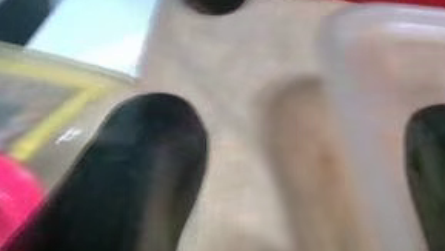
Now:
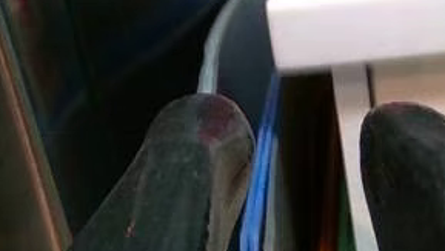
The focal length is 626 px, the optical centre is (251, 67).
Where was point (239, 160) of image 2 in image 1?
on the gripper
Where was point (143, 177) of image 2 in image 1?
on the gripper
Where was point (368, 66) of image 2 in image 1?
out of view
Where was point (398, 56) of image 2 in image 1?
out of view
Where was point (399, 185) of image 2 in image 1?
on the gripper
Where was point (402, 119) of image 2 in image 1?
on the gripper
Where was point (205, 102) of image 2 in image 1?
on the gripper
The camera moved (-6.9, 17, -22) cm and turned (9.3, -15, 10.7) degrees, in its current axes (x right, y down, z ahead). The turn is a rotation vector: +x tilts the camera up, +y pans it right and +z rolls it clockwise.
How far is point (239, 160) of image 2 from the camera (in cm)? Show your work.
Match in image 1: it moves with the camera, so can't triangulate
Depth by eye ≈ 9.3 cm
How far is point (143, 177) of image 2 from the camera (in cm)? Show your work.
Match in image 1: it moves with the camera, so can't triangulate
Depth by eye ≈ 7.3 cm
